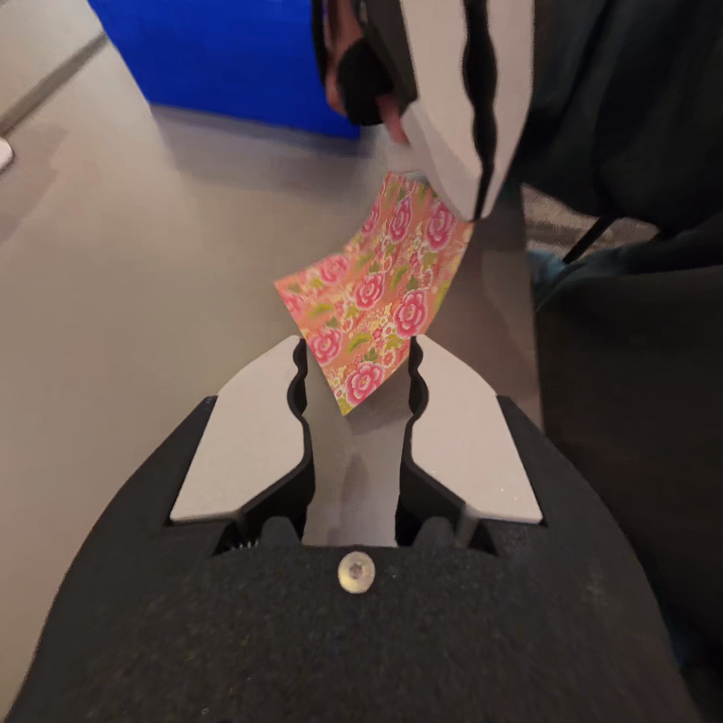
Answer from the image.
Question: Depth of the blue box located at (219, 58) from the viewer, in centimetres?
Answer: 31.9 cm.

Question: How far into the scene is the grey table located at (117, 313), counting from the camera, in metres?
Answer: 0.258 m.

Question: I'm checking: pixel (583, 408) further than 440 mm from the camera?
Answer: No.

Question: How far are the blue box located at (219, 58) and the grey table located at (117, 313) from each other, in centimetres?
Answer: 28.9 cm.

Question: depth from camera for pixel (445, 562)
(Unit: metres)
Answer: 0.050 m.

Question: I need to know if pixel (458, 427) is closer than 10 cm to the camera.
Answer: Yes.

